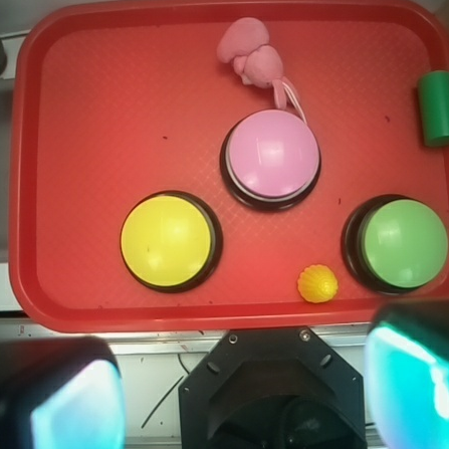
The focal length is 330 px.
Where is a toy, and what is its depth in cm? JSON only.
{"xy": [252, 56], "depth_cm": 26.6}
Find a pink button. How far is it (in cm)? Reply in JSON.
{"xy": [271, 158], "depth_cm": 26.5}
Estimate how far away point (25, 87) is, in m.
0.284
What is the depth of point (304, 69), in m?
0.305
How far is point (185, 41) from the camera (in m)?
0.304
